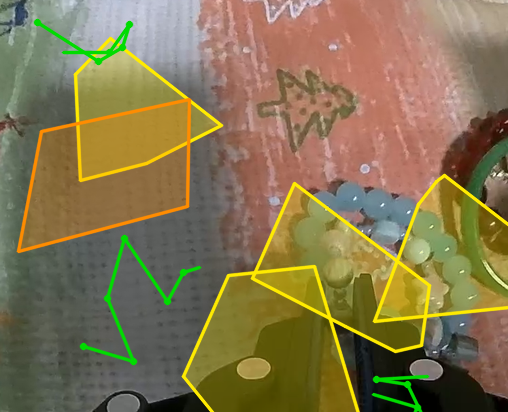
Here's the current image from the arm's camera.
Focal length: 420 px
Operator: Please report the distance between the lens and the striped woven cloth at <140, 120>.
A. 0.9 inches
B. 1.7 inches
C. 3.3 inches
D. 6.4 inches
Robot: D.
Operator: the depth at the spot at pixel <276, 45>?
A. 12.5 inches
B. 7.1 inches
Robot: B.
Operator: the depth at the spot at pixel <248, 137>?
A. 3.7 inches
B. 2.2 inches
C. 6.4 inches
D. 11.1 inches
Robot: C.
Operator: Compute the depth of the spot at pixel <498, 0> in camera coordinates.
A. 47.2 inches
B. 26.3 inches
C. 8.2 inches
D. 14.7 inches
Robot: C.
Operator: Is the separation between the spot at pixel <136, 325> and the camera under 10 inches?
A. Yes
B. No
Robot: A.
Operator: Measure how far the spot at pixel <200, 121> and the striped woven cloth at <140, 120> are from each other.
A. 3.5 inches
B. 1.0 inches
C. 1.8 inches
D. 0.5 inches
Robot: B.
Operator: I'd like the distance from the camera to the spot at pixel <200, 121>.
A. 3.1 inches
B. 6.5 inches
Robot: B.
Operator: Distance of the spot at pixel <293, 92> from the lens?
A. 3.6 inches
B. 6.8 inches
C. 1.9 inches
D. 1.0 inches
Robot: B.
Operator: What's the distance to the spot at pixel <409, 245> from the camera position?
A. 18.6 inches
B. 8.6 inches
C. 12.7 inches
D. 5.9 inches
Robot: D.
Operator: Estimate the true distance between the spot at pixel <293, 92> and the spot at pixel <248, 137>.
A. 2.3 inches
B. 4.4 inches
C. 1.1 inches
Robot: C.
